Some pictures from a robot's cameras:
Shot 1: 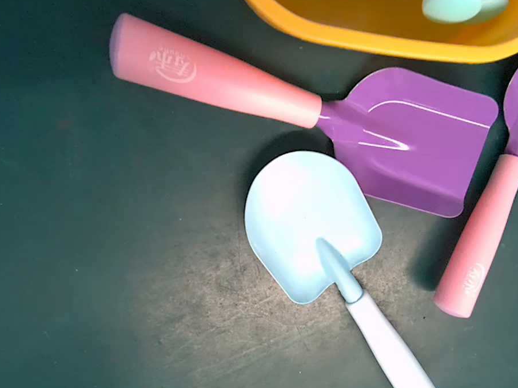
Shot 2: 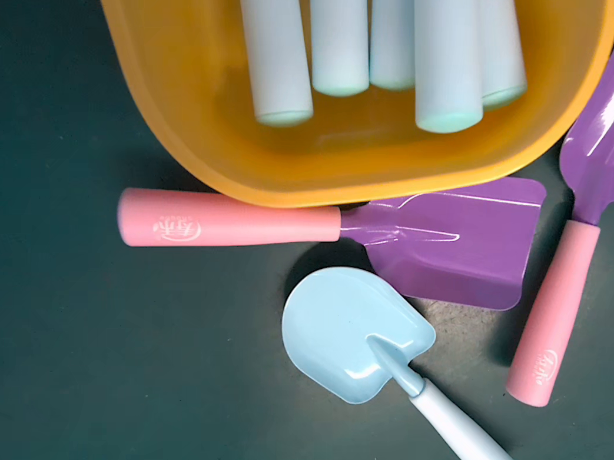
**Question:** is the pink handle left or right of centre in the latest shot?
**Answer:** right

